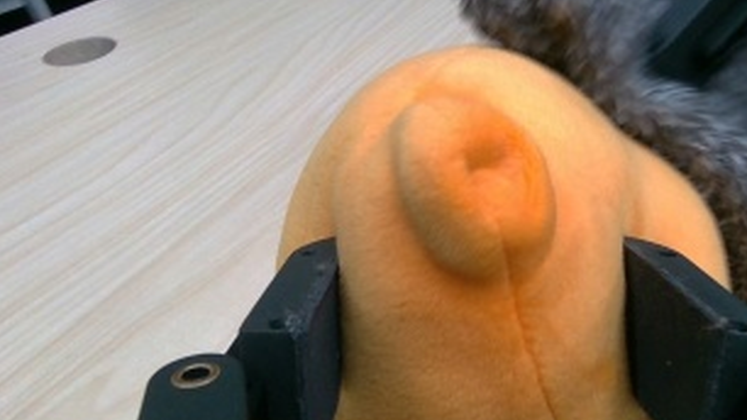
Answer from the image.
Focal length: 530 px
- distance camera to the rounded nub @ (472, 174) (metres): 0.08
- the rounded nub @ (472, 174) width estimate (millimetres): 22
